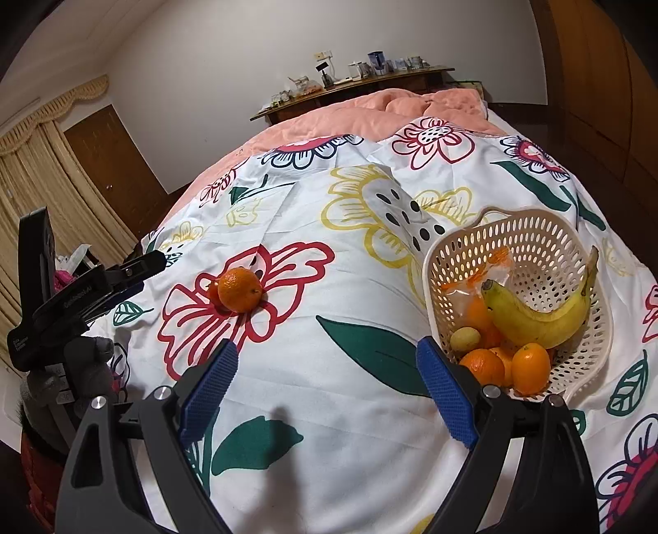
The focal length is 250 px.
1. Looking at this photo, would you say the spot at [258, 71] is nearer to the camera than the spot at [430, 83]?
no
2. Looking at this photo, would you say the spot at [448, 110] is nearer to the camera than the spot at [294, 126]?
yes
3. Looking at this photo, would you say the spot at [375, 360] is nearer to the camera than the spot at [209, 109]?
yes
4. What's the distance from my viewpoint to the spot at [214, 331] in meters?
The distance between the camera and the spot at [214, 331] comes out to 0.214 metres.
